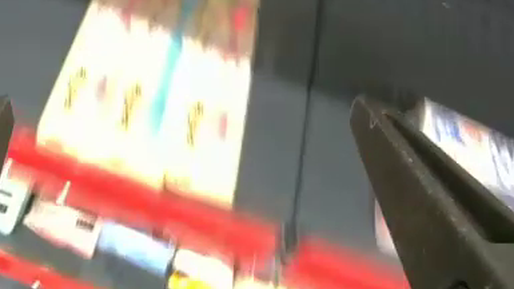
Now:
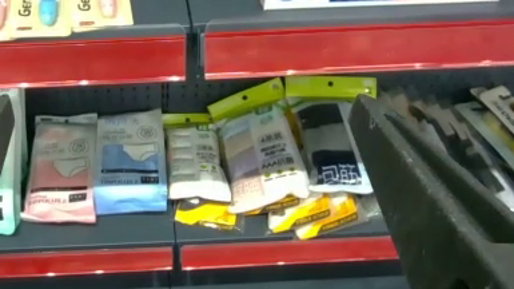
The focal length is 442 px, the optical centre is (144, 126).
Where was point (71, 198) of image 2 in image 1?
[77, 223]
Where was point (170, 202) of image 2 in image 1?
[170, 268]
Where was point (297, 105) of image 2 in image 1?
hidden
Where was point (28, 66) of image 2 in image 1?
[103, 195]
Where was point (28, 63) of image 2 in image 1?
[104, 193]
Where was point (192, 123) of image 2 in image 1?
hidden
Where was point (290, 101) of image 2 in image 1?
hidden
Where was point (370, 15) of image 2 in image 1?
out of view
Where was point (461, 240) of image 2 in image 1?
on the gripper
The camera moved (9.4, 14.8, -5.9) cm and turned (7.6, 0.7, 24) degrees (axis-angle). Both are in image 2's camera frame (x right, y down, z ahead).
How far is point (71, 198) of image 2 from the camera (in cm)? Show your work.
Match in image 1: (77, 223)
Lens distortion: small
With the camera's turn undone = (77, 223) rotated by (-7.6, -0.7, -24) degrees = (128, 306)
Parallax in y = 306 - 198 = 108 px
Pixels from centre = 306 - 126 = 180 px
Depth = (focal length * move down - pixels from centre * move ahead) / parallax = (442 * 14.8 - 180 * (-5.9)) / 108 = (6541.6 - (-1062)) / 108 = 7603.6 / 108 = 70.4 cm
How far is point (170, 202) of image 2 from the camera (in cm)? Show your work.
Match in image 1: (170, 268)
Lens distortion: small
With the camera's turn undone = (170, 268) rotated by (-7.6, -0.7, -24) degrees = (237, 311)
Parallax in y = 311 - 202 = 109 px
Pixels from centre = 311 - 126 = 185 px
Depth = (focal length * move down - pixels from centre * move ahead) / parallax = (442 * 14.8 - 185 * (-5.9)) / 109 = (6541.6 - (-1091.5)) / 109 = 7633.1 / 109 = 70.0 cm
